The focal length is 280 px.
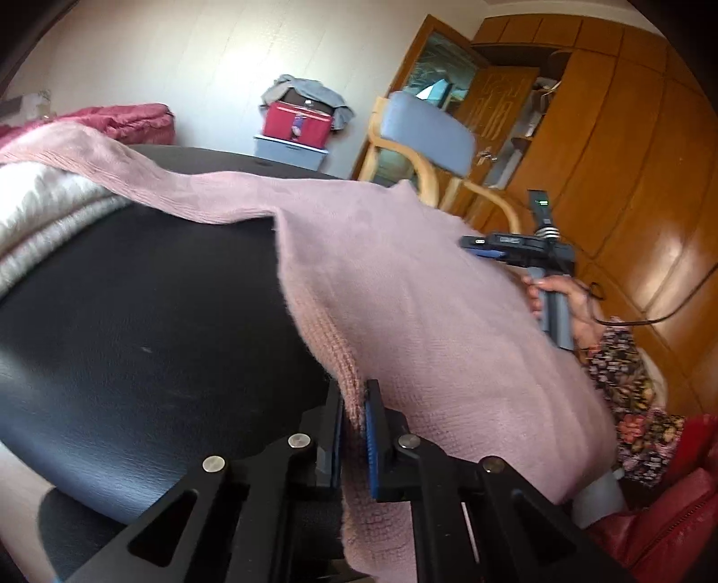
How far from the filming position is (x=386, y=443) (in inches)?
3.02

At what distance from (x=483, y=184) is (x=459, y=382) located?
2.445m

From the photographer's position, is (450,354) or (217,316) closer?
(217,316)

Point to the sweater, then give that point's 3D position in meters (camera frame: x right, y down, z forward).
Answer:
(404,292), at (0.040, -0.016, 0.221)

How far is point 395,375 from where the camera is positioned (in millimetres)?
148

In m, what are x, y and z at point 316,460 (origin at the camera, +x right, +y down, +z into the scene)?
(-0.011, 0.042, 0.070)

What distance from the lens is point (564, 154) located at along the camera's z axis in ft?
3.364

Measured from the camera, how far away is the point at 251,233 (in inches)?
8.56

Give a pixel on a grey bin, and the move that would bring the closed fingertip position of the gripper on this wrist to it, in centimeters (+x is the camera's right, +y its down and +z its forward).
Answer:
(290,154), offset (-48.5, -124.5, 170.7)

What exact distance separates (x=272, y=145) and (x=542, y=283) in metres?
2.069

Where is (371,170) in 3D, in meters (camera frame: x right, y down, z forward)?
(0.062, -0.492, 0.872)

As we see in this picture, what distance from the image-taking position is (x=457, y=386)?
0.518 ft

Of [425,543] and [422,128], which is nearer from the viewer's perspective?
[425,543]

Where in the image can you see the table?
(134, 315)

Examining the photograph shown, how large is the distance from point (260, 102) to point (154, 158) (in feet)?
7.049

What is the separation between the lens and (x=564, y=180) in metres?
1.059

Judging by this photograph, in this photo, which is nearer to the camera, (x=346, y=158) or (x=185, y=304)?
(x=185, y=304)

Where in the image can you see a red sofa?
[664, 516]

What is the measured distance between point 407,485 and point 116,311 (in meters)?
0.162

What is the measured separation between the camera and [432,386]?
151mm

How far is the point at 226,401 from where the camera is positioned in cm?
10.9
